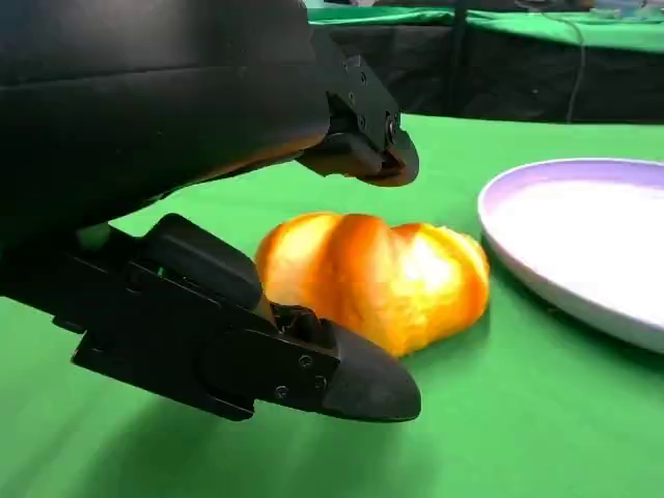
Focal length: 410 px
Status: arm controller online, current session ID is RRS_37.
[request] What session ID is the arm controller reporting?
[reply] RRS_37
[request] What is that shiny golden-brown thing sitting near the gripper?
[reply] A bread roll
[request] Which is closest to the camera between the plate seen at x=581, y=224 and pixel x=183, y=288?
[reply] pixel x=183, y=288
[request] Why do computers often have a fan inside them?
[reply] The fan moves air over the parts to keep them from overheating.
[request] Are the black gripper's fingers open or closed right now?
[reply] The gripper is open, with a gap between its fingers.
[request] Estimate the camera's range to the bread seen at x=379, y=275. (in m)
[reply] 0.146 m
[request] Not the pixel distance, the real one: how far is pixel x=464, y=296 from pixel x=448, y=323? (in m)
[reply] 0.012 m
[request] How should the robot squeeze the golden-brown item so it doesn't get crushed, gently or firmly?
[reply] Gently
